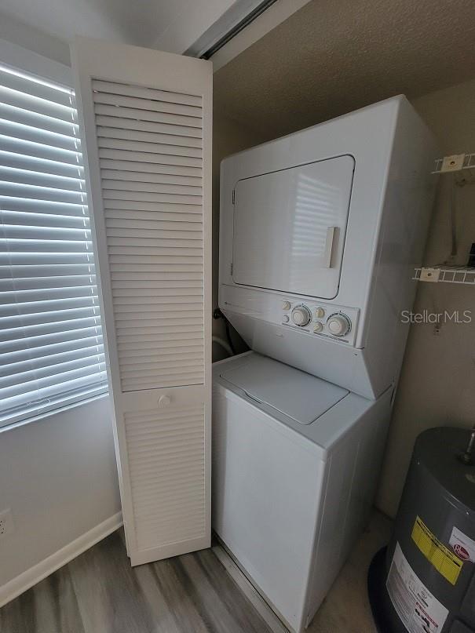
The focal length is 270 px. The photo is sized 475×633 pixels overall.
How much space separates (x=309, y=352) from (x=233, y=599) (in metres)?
1.44

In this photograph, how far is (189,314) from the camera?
1330 mm

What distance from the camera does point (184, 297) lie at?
1304mm

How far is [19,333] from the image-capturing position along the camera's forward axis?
1.31 m

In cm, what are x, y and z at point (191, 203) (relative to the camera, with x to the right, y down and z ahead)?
(-21, -50, 121)

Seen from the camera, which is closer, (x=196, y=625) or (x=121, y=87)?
(x=121, y=87)

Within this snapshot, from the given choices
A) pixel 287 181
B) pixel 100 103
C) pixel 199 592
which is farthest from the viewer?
pixel 199 592

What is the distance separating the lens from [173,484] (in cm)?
154

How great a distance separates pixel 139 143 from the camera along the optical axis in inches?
43.1

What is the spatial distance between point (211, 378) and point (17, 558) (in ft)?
4.69

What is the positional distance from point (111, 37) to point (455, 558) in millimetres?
2598

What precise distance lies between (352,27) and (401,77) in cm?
46

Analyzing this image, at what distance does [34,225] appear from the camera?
4.17 feet

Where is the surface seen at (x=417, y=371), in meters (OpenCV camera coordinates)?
(1.13, 0.34, 1.71)

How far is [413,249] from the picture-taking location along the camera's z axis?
134 centimetres

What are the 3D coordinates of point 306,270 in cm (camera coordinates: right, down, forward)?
(32, -21, 124)

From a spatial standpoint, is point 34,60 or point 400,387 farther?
point 400,387

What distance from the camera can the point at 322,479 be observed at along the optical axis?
1.08m

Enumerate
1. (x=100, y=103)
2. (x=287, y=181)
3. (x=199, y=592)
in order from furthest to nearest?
(x=199, y=592)
(x=287, y=181)
(x=100, y=103)

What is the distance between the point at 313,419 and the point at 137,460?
0.95m

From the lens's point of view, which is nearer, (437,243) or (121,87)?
(121,87)

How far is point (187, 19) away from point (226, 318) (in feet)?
4.65

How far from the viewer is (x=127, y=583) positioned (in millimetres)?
1560
